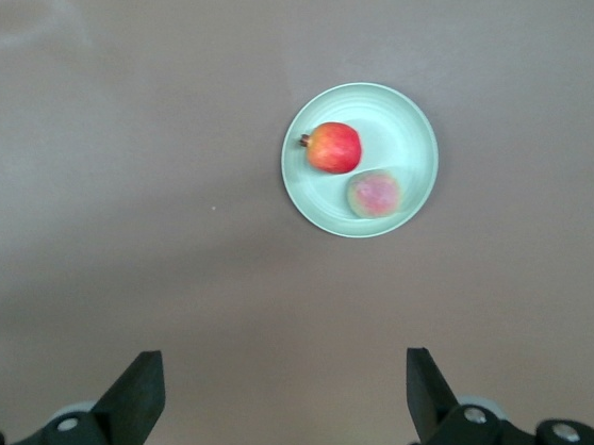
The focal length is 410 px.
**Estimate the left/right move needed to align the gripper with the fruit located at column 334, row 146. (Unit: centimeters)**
4.5 centimeters to the right

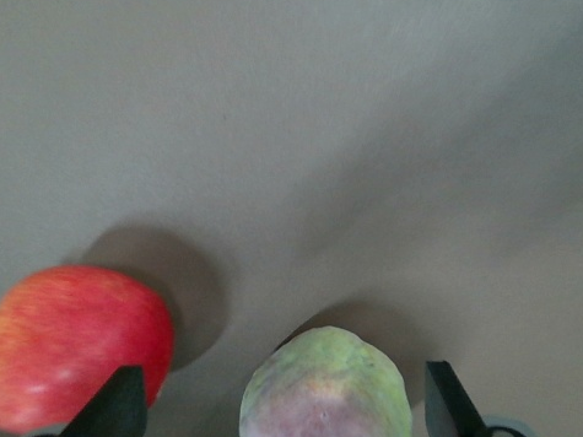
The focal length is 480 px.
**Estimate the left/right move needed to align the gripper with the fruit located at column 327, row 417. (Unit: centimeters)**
1.5 centimeters to the right

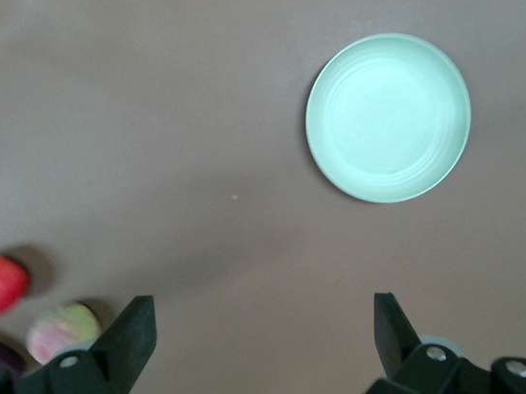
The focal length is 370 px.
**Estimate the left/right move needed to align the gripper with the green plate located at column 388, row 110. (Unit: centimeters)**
15.2 centimeters to the right

